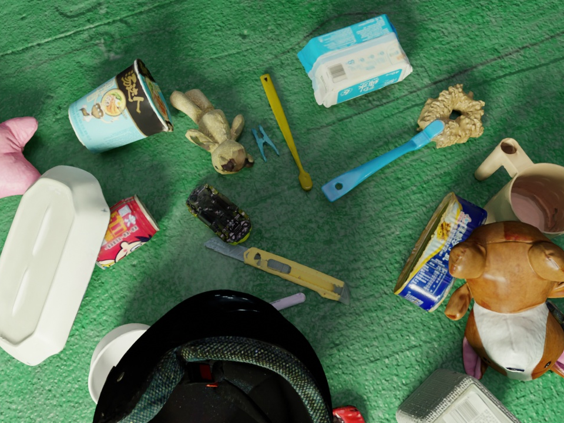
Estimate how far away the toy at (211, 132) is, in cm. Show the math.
Opposite edges: (196, 89), (233, 173)
True size parallel to the image plane ~ 13.1 cm
Size in the image = sqrt((233 - 196)**2 + (173 - 89)**2) = 92 px
Focal length ~ 540 px
Distance from the camera = focal length * true size / size in the image = 540 * 13.1 / 92 = 76.9 cm
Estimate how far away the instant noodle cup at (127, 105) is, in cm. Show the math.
Opposite edges: (79, 141), (160, 89)
True size parallel to the image plane ~ 13.6 cm
Size in the image = sqrt((160 - 79)**2 + (141 - 89)**2) = 96 px
Distance from the camera = focal length * true size / size in the image = 540 * 13.6 / 96 = 76.5 cm
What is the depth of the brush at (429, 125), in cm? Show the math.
Opposite edges: (321, 187), (483, 113)
True size parallel to the image plane ~ 23.7 cm
Size in the image = sqrt((483 - 321)**2 + (187 - 113)**2) = 178 px
Distance from the camera = focal length * true size / size in the image = 540 * 23.7 / 178 = 71.9 cm
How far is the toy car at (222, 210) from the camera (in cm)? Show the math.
Opposite edges: (192, 190), (247, 239)
True size parallel to the image plane ~ 10.0 cm
Size in the image = sqrt((247 - 192)**2 + (239 - 190)**2) = 74 px
Distance from the camera = focal length * true size / size in the image = 540 * 10.0 / 74 = 73.0 cm
